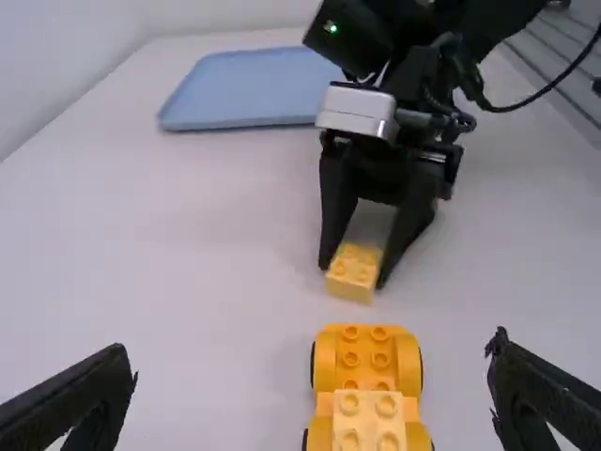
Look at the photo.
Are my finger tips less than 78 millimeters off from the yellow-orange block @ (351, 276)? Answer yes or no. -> No.
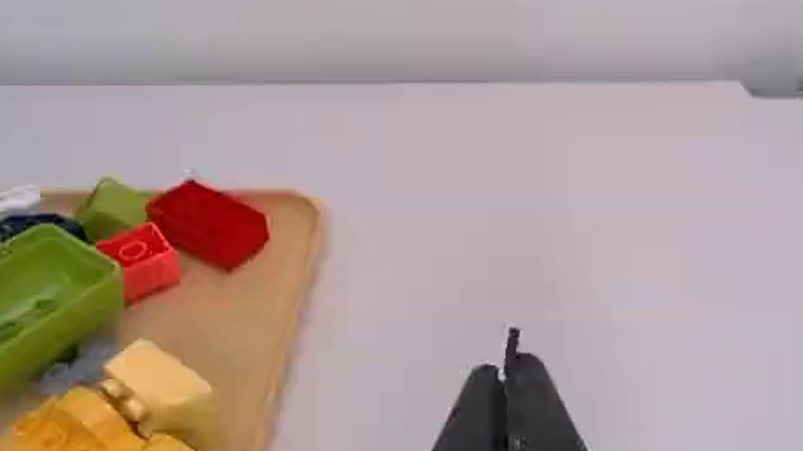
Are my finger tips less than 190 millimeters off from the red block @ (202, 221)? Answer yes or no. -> No.
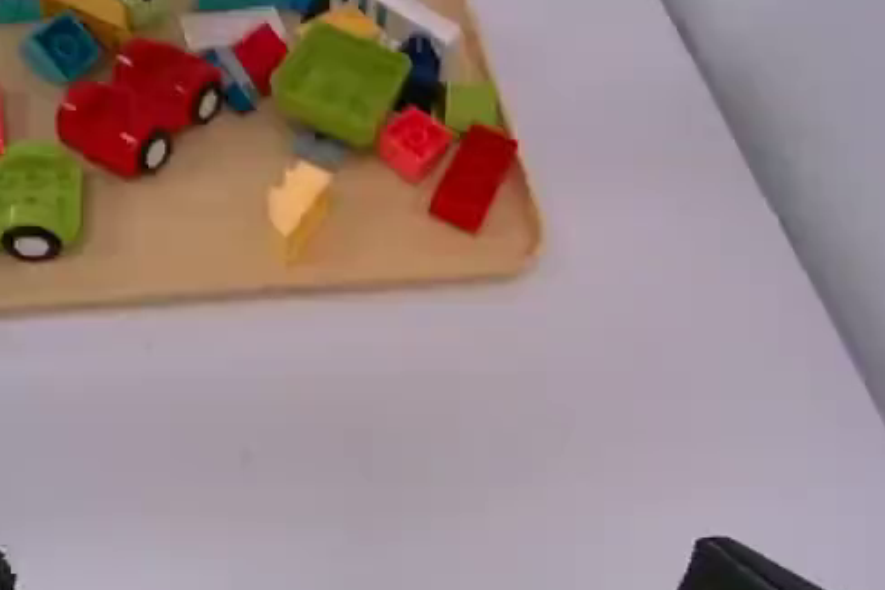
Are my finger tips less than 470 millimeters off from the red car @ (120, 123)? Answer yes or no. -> Yes.
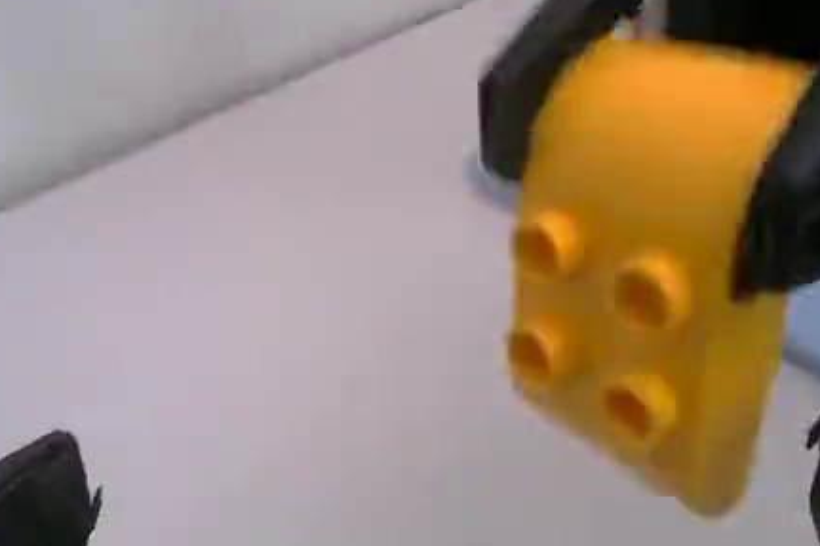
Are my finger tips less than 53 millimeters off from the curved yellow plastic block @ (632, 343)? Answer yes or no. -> Yes.
